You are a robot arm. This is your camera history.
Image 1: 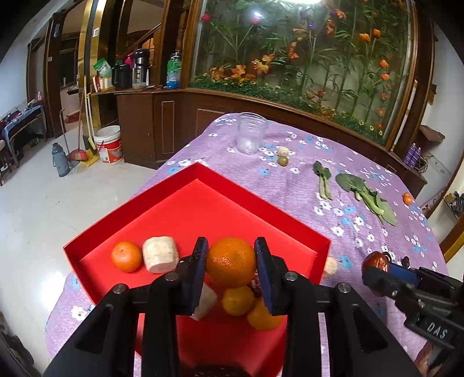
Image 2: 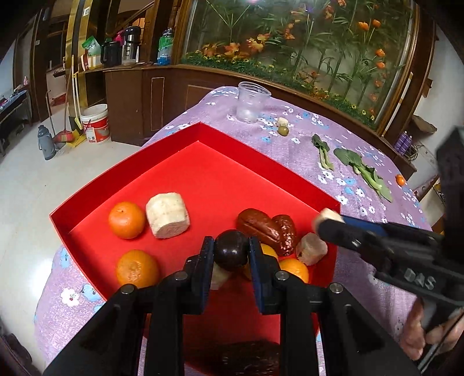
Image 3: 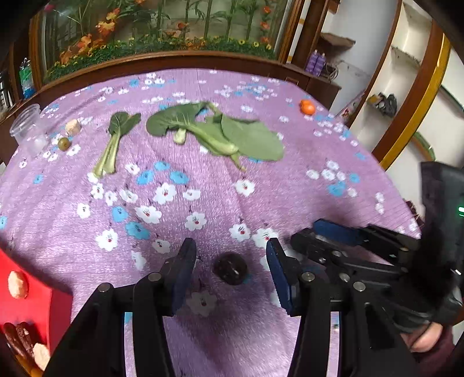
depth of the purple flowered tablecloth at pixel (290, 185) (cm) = 22.3
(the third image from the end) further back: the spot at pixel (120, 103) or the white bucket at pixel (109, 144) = white bucket at pixel (109, 144)
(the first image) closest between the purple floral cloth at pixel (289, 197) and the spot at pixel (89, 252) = spot at pixel (89, 252)
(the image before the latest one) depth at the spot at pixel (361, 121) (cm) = 112.5
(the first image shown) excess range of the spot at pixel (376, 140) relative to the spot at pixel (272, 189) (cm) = 76.9
